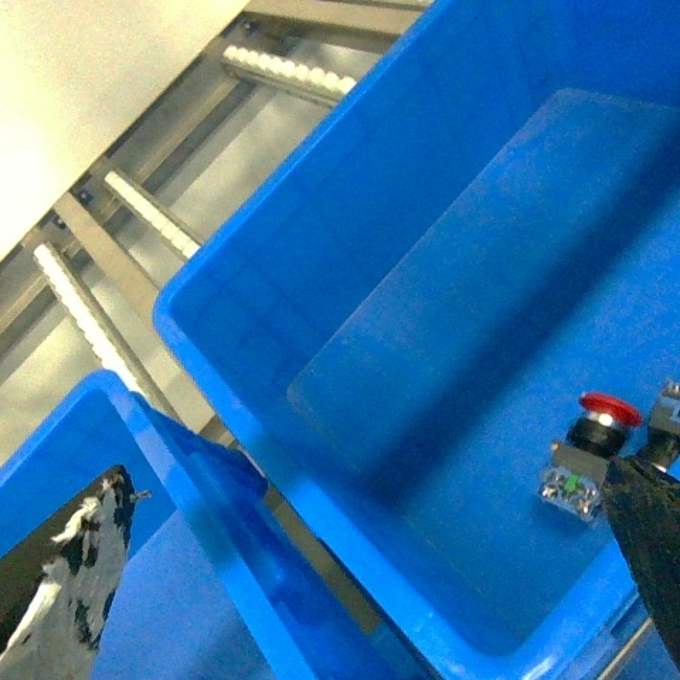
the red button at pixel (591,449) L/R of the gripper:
right
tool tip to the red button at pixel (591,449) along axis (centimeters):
19.1
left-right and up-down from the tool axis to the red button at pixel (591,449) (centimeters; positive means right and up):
[15.5, -15.6]
